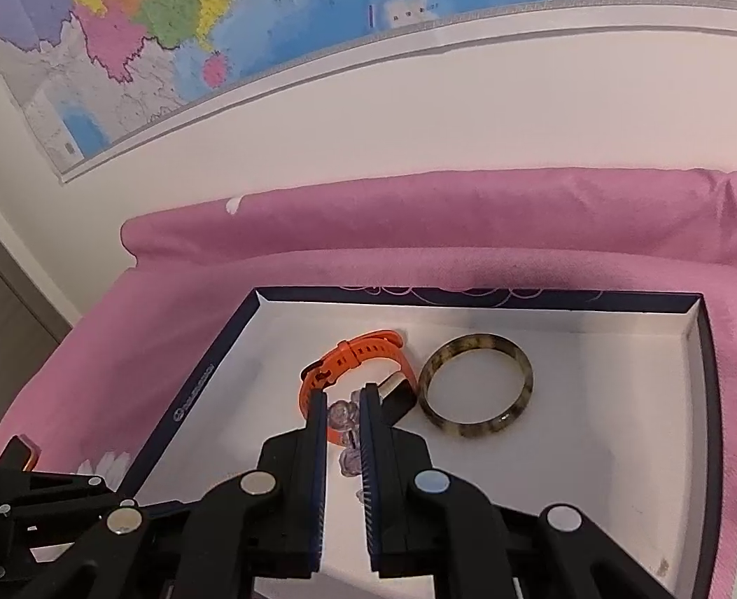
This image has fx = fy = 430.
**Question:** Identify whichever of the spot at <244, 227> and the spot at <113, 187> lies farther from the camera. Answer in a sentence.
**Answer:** The spot at <113, 187> sits farther back.

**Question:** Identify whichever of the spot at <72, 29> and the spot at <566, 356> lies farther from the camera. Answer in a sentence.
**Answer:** The spot at <72, 29> sits farther back.

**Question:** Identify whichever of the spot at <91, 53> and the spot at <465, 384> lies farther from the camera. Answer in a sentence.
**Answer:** The spot at <91, 53> sits farther back.

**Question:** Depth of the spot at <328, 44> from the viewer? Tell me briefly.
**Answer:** 0.267 metres, roughly.

